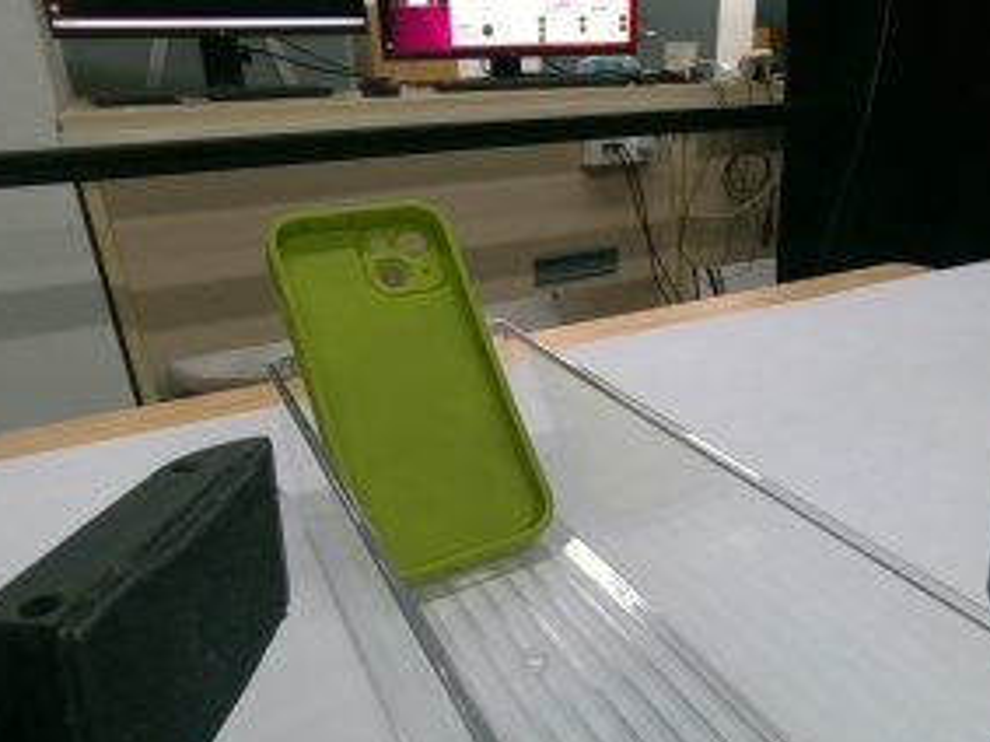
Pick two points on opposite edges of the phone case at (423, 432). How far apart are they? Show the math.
True size ≈ 15.3 cm
Opposite edges: (340, 211), (472, 562)
Size in pixels = sqrt((472 - 340)^2 + (562 - 211)^2) = 375 px
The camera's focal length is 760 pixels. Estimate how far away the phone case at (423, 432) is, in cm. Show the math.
Depth = focal length * true size / size in pixels = 760 * 15.3 / 375 = 31.0 cm
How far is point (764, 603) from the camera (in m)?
0.209
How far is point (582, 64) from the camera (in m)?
1.884
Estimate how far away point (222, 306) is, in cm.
139.2
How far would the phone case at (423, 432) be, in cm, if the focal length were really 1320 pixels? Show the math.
Depth = focal length * true size / size in pixels = 1320 * 15.3 / 375 = 53.9 cm
